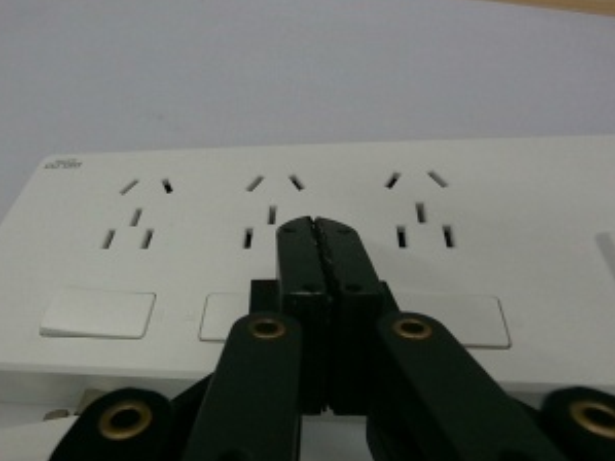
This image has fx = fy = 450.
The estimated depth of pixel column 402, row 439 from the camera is 0.068 meters.
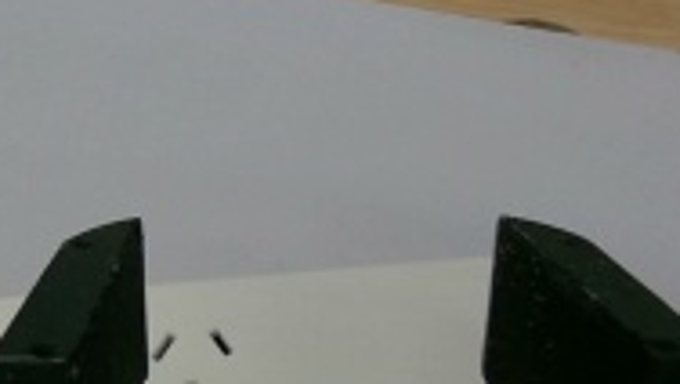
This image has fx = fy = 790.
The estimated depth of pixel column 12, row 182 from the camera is 0.259 meters.
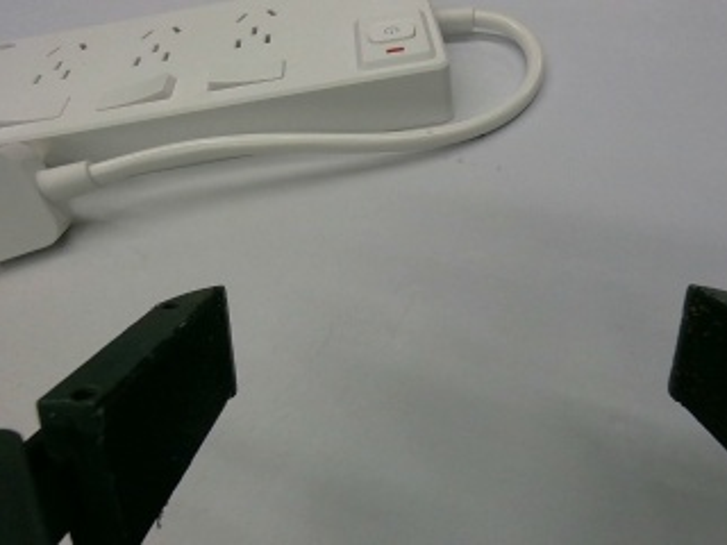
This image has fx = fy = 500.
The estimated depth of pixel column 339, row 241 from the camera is 0.165 meters.
